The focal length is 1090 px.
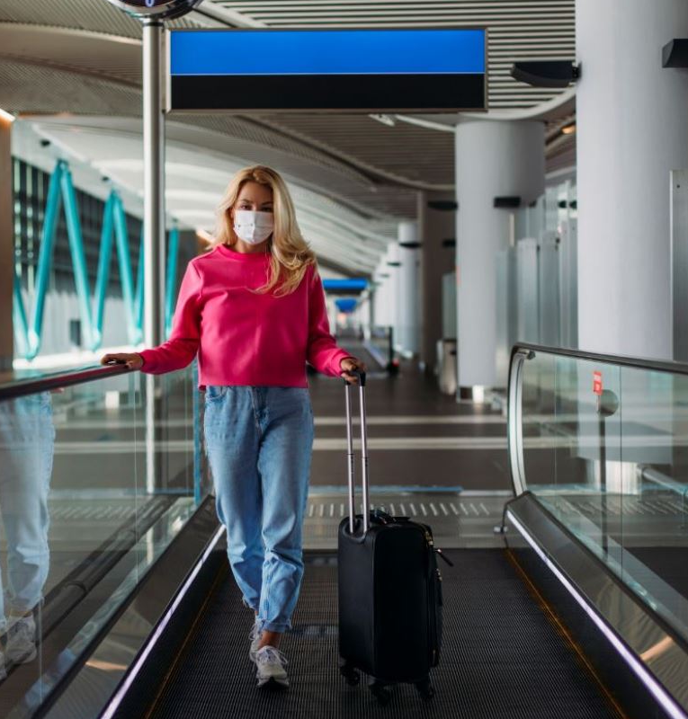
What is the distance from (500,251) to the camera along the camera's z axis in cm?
1524

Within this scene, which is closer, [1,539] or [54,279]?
[1,539]

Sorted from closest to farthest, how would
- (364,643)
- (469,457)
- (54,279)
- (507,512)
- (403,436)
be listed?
(364,643) < (507,512) < (469,457) < (403,436) < (54,279)

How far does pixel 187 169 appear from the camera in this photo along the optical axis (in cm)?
3182

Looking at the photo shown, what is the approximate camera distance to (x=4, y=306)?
24.7 metres

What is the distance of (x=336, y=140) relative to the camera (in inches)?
725

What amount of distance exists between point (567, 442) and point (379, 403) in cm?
1122

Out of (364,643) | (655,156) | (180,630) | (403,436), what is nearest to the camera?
(364,643)

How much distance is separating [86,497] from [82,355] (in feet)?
108

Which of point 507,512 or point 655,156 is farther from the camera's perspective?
point 655,156

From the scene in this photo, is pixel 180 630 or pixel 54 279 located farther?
pixel 54 279

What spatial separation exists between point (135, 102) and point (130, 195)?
72.6 ft

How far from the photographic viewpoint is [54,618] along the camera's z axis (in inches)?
113

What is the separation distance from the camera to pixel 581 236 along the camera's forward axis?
779cm

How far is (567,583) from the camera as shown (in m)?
4.22

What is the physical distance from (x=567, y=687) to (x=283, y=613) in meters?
0.97

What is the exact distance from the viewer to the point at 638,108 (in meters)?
7.14

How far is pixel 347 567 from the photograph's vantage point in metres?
3.52

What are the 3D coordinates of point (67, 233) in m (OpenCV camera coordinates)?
(-7.86, -3.59, 30.99)

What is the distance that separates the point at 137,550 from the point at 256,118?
1350 centimetres

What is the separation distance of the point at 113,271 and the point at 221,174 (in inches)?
303

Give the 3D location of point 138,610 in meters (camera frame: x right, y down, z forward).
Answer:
(-0.69, 0.84, 3.64)

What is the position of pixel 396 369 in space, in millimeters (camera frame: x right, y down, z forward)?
(1217, 241, 25486)
